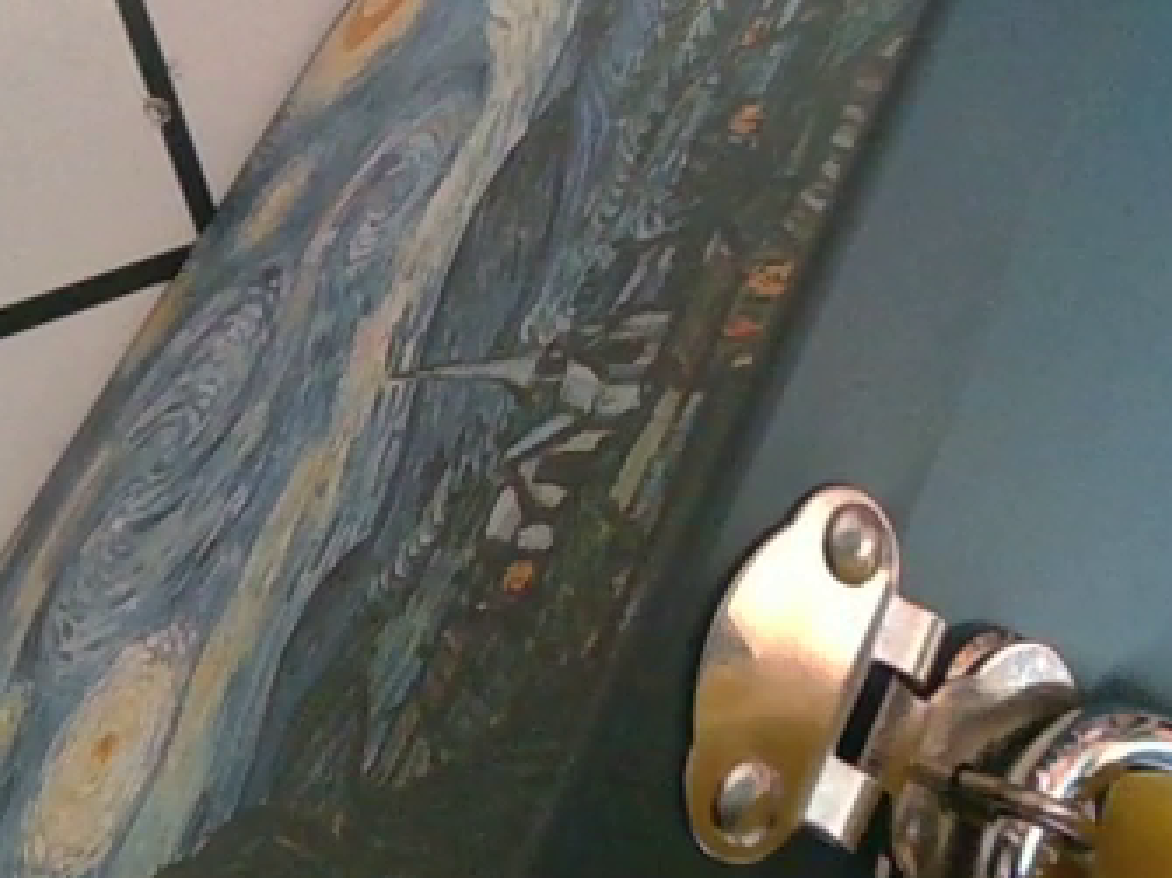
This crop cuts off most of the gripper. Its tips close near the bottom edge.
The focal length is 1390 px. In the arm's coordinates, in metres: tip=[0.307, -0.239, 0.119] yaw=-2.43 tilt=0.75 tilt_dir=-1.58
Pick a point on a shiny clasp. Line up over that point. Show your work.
Shiny clasp: pixel (802, 683)
Going straight down, the gripper lands at: (518, 840)
Gap right in the picture ≈ 0.008 m
Gap up in the picture ≈ 0.013 m
Picture right, in the arm's axes = (cos(yaw), sin(yaw)) = (cos(-2.43), sin(-2.43)) = (-0.757, -0.653)
Picture up, in the arm's axes = (-sin(yaw), cos(yaw)) = (0.653, -0.757)
Move = gap right × picture right + gap up × picture up = 0.008 × (-0.757, -0.653) + 0.013 × (0.653, -0.757) = (0.002, -0.015) m
Goal = tip + move = (0.307, -0.239) + (0.002, -0.015) = (0.309, -0.254) m
Distance to move = √(0.002² + (-0.015)²) = 0.015 m
Lined up before moving (within 0.02 m)? 0.015 < 0.02, so yes
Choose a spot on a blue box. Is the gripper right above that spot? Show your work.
Blue box: pixel (540, 295)
Going straight down, the gripper lands at: (518, 840)
Gap right in the picture ≈ 0.007 m
Gap up in the picture ≈ 0.039 m
Picture right, in the arm's axes = (cos(yaw), sin(yaw)) = (cos(-2.43), sin(-2.43)) = (-0.757, -0.653)
Picture up, in the arm's axes = (-sin(yaw), cos(yaw)) = (0.653, -0.757)
Move = gap right × picture right + gap up × picture up = 0.007 × (-0.757, -0.653) + 0.039 × (0.653, -0.757) = (0.020, -0.034) m
Goal = tip + move = (0.307, -0.239) + (0.020, -0.034) = (0.327, -0.273) m
Distance to move = √(0.020² + (-0.034)²) = 0.039 m
Lined up (within 0.02 m)? 0.039 ≥ 0.02, so no
